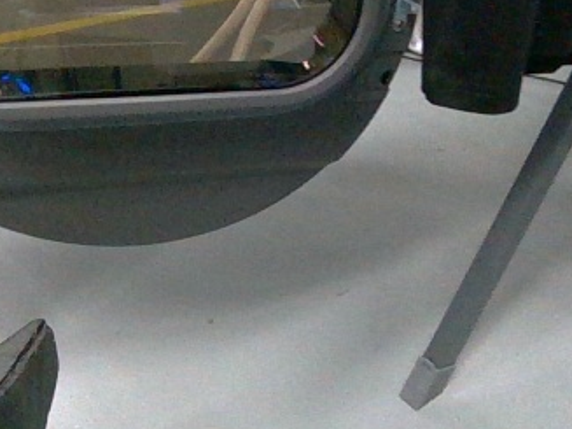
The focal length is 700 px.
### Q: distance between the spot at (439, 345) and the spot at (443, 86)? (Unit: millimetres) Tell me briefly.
Around 355 mm.

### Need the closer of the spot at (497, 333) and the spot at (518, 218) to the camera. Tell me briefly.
The spot at (518, 218) is closer to the camera.

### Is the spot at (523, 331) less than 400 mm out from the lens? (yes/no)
No

